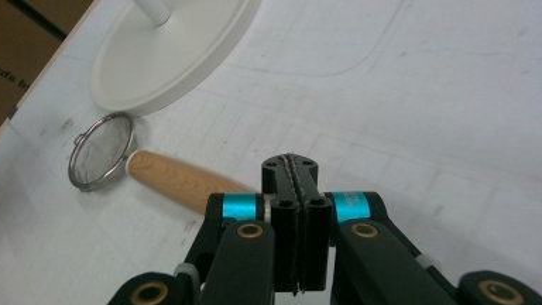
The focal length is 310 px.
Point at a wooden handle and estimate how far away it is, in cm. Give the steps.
Location: (185, 182)
Endpoints: (180, 202), (194, 166)
Apparent size = √((194 - 180)² + (202 - 166)²) = 39 px
Physical size ≈ 2.3 cm
Distance from the camera = focal length × physical size / apparent size = 310 × 2.3 / 39 = 18.3 cm
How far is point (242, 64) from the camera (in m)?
0.22
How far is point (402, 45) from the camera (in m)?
0.16
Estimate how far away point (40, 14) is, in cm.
152.8
